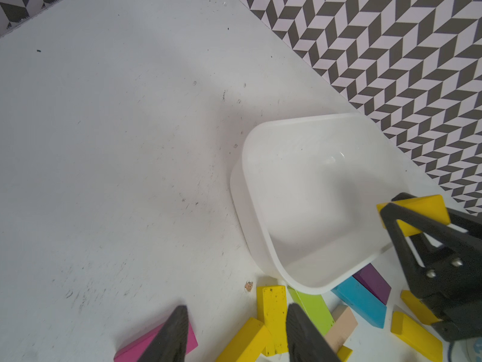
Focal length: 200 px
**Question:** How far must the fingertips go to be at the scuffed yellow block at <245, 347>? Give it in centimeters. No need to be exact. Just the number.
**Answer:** 14

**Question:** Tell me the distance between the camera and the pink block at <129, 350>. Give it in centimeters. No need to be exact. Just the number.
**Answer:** 17

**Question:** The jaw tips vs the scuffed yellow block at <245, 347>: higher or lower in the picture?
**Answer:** higher

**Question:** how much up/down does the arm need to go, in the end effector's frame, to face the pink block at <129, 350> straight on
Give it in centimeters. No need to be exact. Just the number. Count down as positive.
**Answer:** 10

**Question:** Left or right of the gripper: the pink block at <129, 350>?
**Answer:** left

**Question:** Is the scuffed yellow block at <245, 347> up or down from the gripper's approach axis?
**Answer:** down

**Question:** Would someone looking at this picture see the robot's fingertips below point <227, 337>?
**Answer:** no

